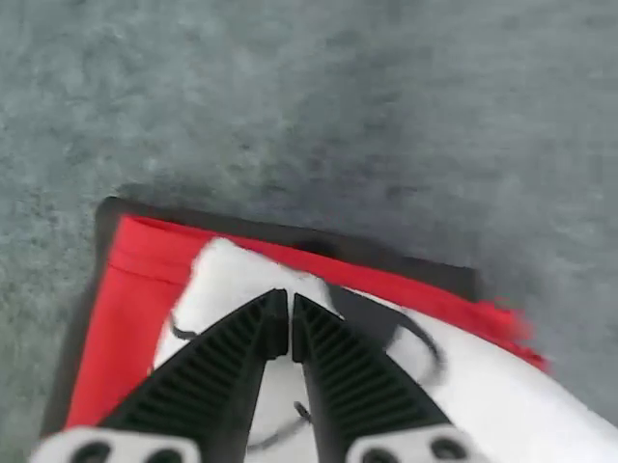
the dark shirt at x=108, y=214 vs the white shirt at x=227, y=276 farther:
the dark shirt
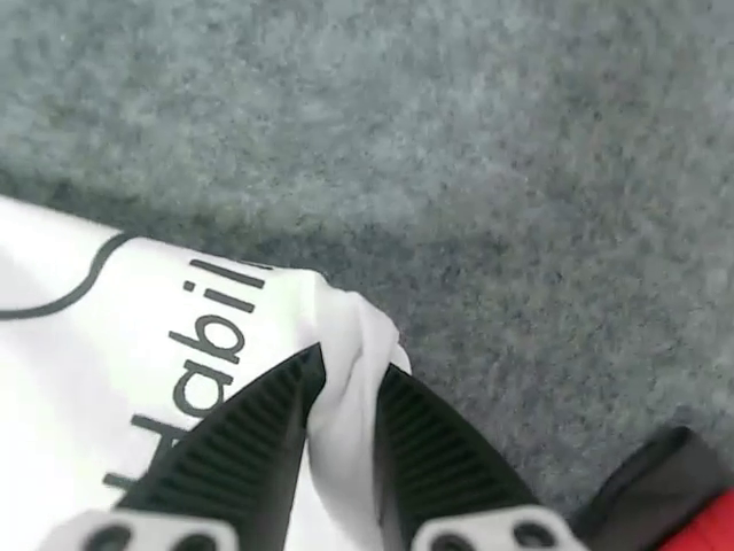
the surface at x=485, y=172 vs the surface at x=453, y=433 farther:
the surface at x=485, y=172
